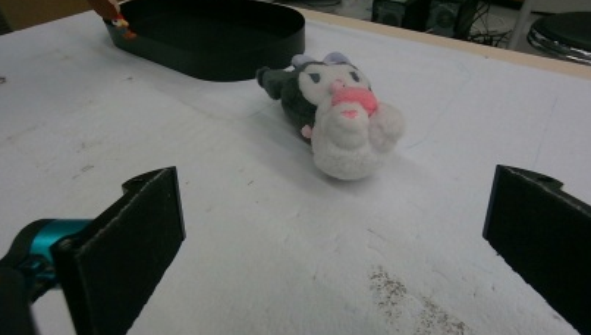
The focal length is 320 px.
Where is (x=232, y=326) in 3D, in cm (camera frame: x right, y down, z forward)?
(-2.9, 7.2, 14.4)

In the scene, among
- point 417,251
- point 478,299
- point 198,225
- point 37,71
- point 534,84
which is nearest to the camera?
point 478,299

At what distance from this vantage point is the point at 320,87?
20.7 centimetres

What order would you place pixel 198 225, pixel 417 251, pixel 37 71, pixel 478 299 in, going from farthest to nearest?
pixel 37 71, pixel 198 225, pixel 417 251, pixel 478 299

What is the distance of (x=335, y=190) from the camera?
0.204m

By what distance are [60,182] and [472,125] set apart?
0.311 metres

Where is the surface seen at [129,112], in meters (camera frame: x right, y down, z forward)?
(-0.152, -0.050, 0.291)

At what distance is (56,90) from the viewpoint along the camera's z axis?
0.335 metres

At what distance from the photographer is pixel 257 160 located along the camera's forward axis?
22.9cm

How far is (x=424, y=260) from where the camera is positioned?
16.3 centimetres

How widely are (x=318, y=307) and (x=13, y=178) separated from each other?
0.241m

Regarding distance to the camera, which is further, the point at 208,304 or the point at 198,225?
the point at 198,225

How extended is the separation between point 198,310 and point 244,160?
108mm

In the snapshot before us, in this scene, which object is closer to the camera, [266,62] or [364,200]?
[364,200]

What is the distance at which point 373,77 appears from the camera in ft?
1.030

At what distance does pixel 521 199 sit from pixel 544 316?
0.325 ft

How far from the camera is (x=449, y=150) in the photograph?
22.7cm

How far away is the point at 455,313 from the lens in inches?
5.65

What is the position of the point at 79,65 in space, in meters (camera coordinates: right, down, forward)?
(-0.259, -0.123, 0.381)

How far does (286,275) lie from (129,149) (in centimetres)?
16.8

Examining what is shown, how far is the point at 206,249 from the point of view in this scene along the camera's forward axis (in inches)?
6.93

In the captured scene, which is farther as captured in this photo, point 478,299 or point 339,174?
point 339,174

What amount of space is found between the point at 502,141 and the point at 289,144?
0.157 m
